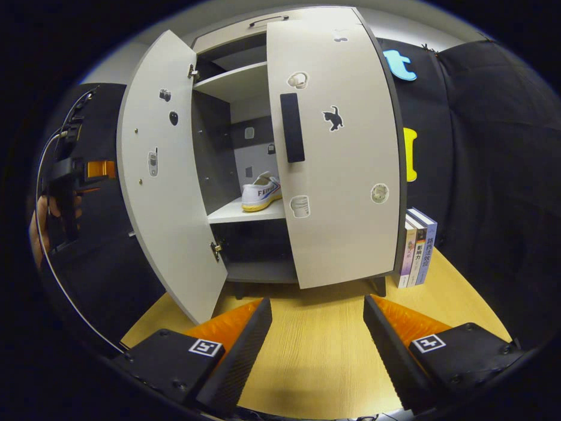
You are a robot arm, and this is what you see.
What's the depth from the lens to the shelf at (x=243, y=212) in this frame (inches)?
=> Approx. 19.4 in.
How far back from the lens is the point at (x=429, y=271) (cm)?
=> Approx. 50.3 cm.
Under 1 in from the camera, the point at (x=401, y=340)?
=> No.
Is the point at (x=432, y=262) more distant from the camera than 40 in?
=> No.
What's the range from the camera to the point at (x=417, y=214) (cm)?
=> Approx. 49.2 cm.
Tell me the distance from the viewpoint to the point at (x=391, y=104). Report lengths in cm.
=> Approx. 29.0 cm.
